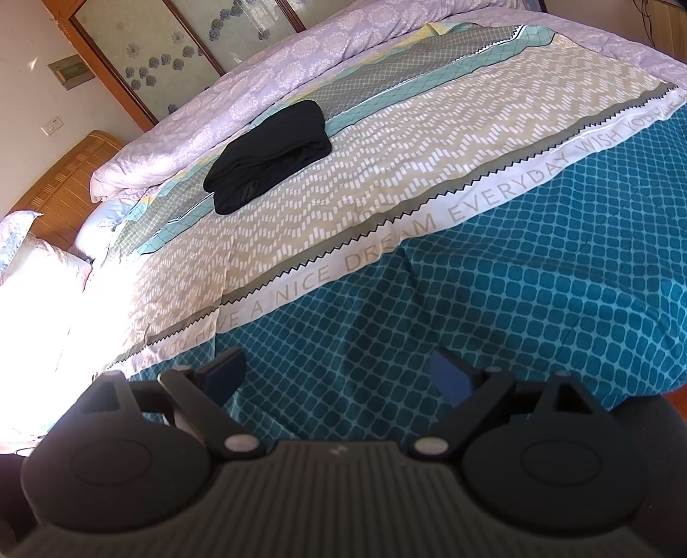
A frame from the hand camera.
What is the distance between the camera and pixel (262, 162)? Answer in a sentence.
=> In this image, the depth of pixel (262, 162) is roughly 52.7 centimeters.
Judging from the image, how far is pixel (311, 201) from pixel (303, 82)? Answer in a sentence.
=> The 3D distance between pixel (311, 201) and pixel (303, 82) comes to 83.7 centimeters.
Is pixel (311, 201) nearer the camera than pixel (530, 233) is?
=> nope
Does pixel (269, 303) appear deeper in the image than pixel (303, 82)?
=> nope
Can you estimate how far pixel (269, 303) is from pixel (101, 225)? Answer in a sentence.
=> distance from pixel (101, 225) to pixel (269, 303) is roughly 115.0 centimeters
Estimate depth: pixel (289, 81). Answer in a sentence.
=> The camera sees pixel (289, 81) at a depth of 101.3 centimeters.
